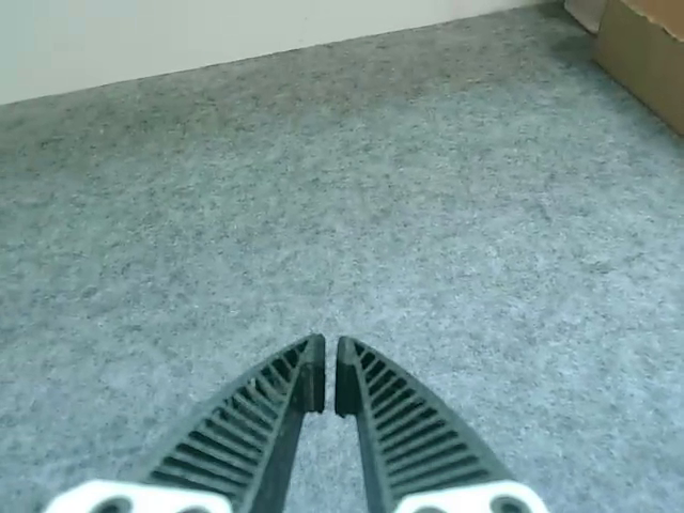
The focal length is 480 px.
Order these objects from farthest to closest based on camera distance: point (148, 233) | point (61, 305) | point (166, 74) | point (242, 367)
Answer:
point (166, 74) > point (148, 233) > point (61, 305) > point (242, 367)

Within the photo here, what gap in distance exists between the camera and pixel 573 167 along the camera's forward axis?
11.26 inches

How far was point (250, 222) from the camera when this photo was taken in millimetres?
276

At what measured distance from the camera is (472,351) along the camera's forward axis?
8.57 inches

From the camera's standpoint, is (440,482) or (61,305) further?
(61,305)

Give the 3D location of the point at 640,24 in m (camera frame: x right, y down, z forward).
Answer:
(0.180, -0.147, 0.303)

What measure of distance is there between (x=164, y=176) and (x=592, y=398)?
0.267 m

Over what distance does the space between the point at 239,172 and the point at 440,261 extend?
140 mm

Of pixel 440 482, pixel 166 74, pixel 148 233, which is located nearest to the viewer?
pixel 440 482

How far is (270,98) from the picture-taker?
35.1cm

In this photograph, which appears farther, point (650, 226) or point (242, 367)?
point (650, 226)

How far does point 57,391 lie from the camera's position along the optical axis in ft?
0.718

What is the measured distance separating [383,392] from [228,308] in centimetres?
15.3

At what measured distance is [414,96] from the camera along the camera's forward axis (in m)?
0.341

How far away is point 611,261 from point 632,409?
3.05 inches

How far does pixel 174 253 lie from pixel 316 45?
220mm

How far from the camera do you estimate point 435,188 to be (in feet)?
0.929

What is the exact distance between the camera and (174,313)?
0.240 metres

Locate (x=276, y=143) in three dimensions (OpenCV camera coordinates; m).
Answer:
(-0.052, -0.075, 0.319)

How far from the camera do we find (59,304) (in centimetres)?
24.9

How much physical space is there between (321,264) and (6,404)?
0.514 feet

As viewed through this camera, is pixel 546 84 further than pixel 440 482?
Yes

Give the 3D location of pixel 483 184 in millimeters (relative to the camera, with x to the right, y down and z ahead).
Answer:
(75, -42, 282)
